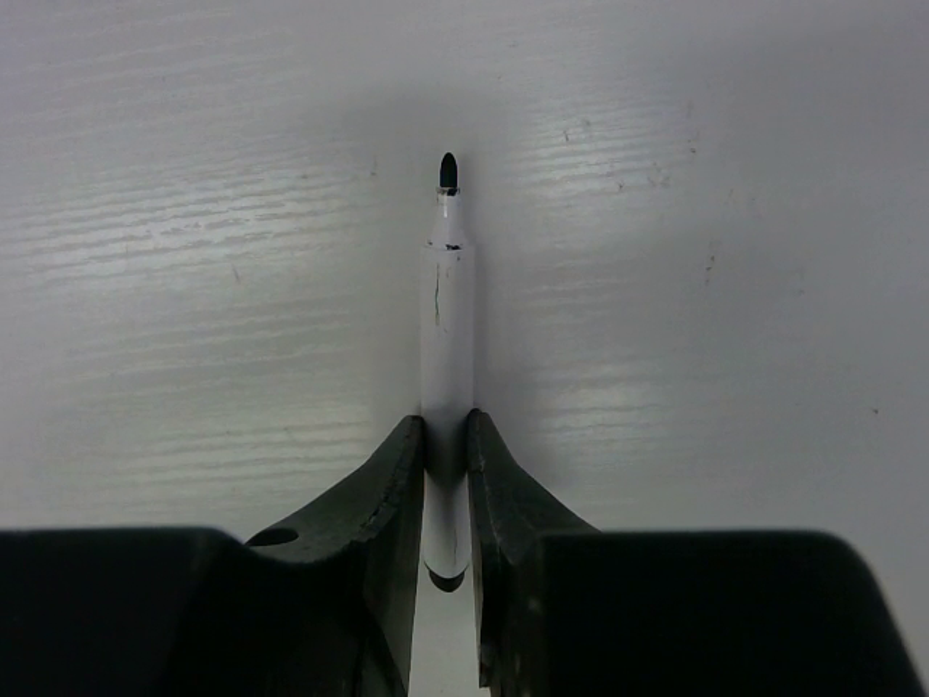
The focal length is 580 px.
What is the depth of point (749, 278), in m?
0.145
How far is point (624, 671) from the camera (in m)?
0.030
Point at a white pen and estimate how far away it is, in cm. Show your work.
Location: (446, 283)
Endpoints: (443, 590), (448, 153)
Apparent size = √((448 - 443)² + (590 - 153)²) = 437 px
Real size ≈ 10.9 cm
Distance from the camera = focal length × real size / apparent size = 580 × 10.9 / 437 = 14.5 cm
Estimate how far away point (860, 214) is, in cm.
14.2
